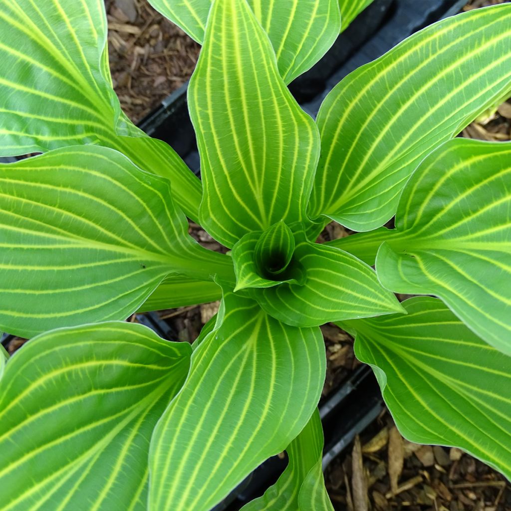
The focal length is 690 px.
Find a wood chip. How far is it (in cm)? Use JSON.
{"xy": [395, 457], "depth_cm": 46.3}
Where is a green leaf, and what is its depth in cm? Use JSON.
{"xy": [327, 289], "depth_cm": 33.1}
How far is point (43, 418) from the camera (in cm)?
28.7
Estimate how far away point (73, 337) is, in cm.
29.2
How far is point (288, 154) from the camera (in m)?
0.326
